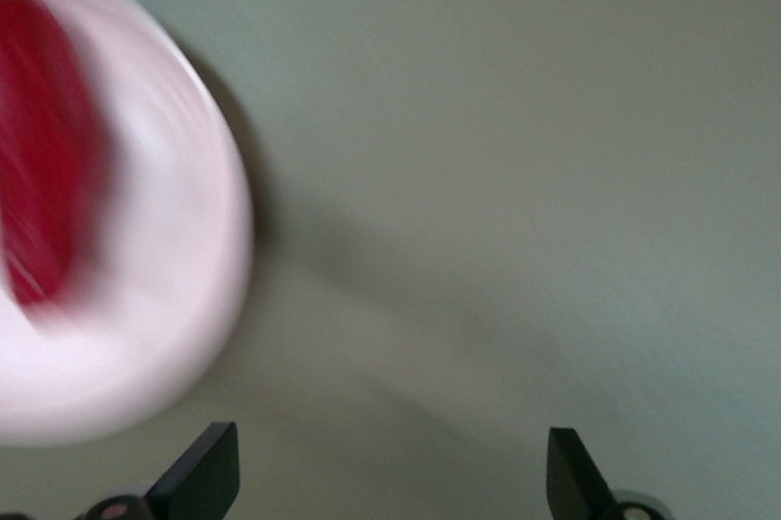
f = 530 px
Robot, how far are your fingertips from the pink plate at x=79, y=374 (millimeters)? roughly 168mm
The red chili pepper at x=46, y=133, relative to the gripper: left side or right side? I'd say left.
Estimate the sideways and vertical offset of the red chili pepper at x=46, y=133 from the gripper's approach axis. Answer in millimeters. You'd move 152mm left and 110mm up.
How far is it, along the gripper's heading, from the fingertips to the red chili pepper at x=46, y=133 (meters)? Around 0.069m forward.
